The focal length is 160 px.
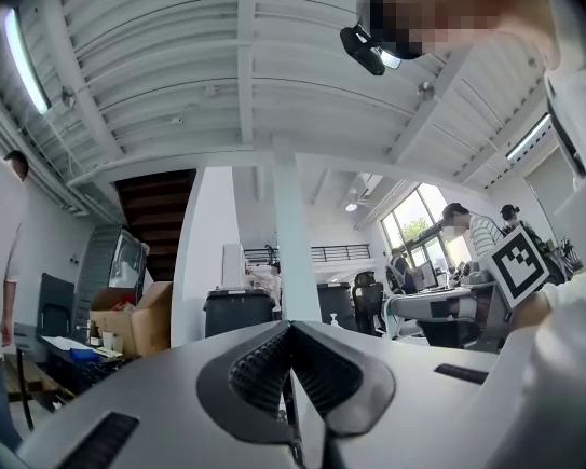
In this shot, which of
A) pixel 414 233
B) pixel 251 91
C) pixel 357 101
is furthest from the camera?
pixel 414 233

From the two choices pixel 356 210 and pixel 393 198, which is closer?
pixel 393 198

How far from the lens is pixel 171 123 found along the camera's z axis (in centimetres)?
131.2

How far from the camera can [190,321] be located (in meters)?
1.095

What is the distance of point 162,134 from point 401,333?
3.429m

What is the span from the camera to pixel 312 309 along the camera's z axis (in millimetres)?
958

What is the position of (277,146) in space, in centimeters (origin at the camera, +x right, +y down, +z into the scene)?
(-16.4, -95.9, 163.9)

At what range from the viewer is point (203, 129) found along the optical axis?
1.500 meters

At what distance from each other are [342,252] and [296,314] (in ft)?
24.533

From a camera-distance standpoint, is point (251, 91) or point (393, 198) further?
point (393, 198)

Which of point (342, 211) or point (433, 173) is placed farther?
point (342, 211)

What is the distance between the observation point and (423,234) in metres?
5.350

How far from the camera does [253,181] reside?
6653mm

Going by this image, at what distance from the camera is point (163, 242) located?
7.245 feet

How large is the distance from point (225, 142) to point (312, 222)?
22.642ft

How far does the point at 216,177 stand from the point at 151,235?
1.416 m

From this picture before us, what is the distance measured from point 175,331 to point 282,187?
1.435m

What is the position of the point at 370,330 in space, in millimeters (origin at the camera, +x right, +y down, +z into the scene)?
(870, 1073, 1550)

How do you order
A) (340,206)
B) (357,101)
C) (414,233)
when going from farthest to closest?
(340,206), (414,233), (357,101)

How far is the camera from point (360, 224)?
8.356 meters

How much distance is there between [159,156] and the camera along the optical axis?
4.572 feet

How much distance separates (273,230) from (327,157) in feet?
20.076

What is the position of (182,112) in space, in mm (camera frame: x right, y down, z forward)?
(-1122, -1257, 1257)
